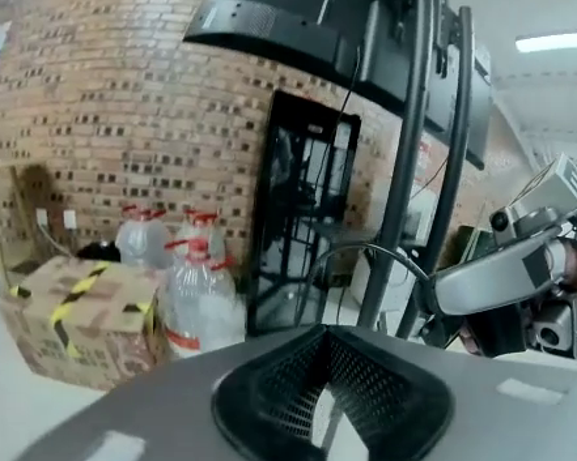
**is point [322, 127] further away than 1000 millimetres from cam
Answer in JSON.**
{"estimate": false}

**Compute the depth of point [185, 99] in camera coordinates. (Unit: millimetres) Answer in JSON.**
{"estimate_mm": 861}

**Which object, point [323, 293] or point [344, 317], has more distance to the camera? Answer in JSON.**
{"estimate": "point [344, 317]"}

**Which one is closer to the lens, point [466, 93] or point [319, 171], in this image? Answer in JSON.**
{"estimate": "point [466, 93]"}

